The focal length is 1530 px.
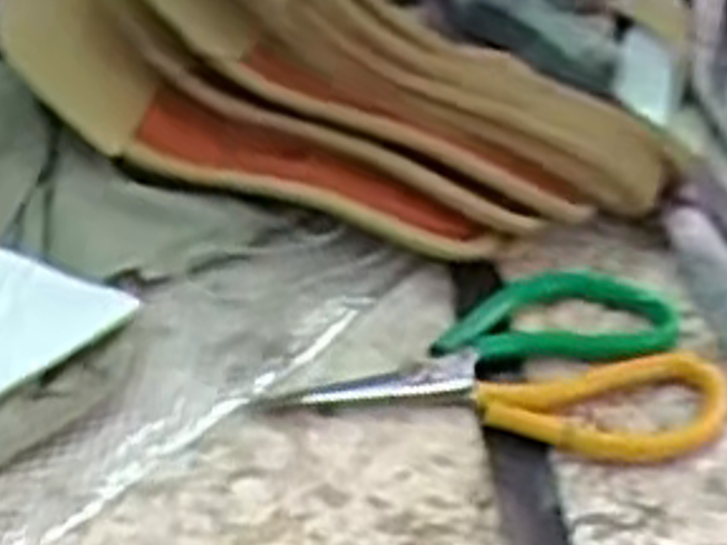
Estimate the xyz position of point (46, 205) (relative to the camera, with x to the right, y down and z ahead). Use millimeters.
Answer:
(-142, -30, 678)

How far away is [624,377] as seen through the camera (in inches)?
24.79

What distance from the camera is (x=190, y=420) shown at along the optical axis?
60.0 centimetres

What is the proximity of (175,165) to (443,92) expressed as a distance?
0.13 metres

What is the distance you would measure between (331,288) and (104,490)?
16.2cm

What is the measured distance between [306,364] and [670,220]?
0.19 m

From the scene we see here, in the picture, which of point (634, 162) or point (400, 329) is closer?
point (400, 329)

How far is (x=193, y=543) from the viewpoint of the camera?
1.795ft

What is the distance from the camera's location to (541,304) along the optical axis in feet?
2.17

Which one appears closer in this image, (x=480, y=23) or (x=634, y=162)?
(x=634, y=162)

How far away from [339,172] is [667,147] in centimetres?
16.8

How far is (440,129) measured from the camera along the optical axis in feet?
2.33

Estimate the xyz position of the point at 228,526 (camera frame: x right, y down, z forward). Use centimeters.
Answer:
(-4.9, 9.3, 55.5)

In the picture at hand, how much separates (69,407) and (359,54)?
23.6cm

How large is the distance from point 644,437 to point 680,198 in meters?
0.15

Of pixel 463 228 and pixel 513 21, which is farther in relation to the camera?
pixel 513 21

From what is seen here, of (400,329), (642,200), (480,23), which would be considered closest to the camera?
(400,329)

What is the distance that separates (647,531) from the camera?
57.6 cm

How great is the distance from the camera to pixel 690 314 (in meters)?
0.68

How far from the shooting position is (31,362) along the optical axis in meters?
0.60

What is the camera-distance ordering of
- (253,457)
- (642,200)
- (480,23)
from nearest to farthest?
(253,457)
(642,200)
(480,23)

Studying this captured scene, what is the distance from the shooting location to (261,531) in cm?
55.6

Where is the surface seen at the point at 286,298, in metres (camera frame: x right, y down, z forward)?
(-0.034, 0.012, 0.670)
